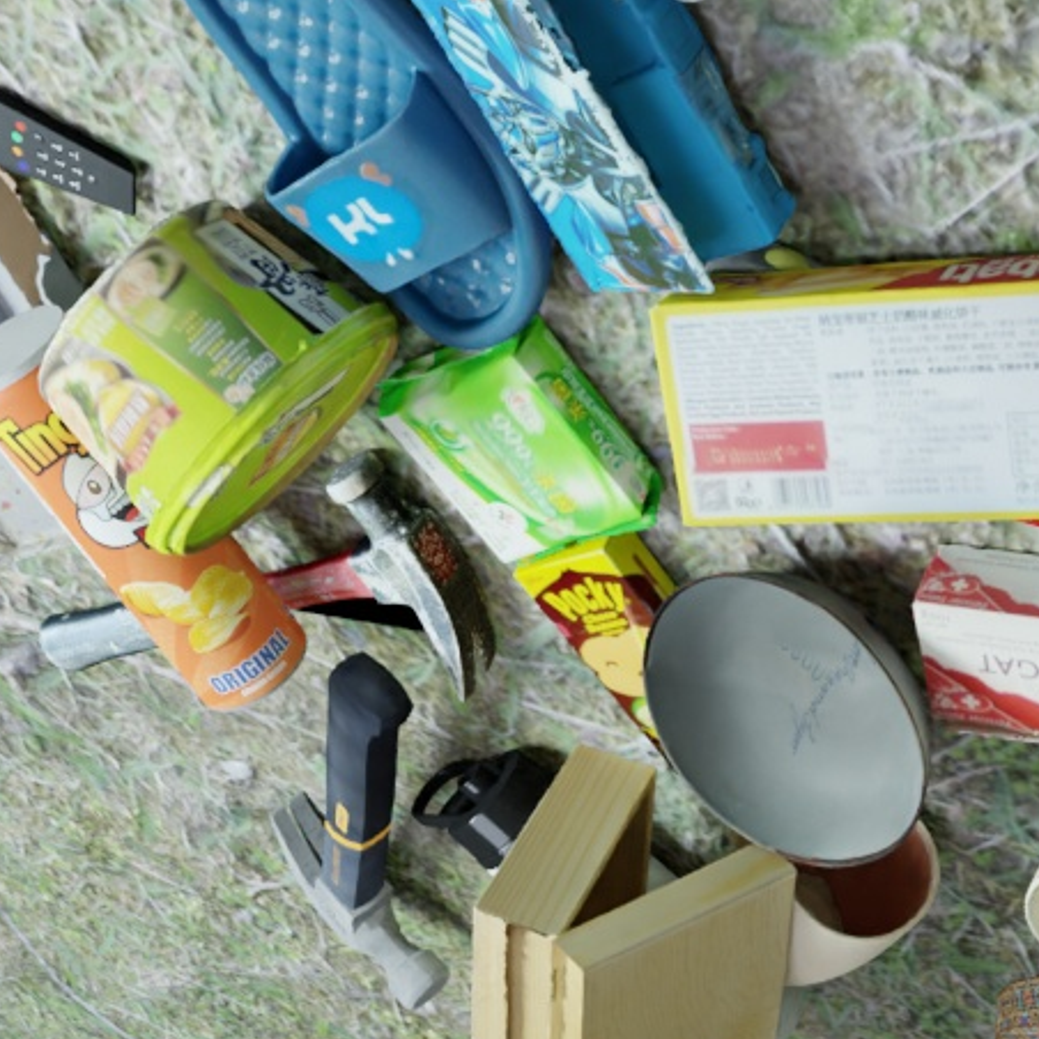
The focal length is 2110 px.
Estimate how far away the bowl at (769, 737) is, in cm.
96.2
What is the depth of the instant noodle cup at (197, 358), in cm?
91.7
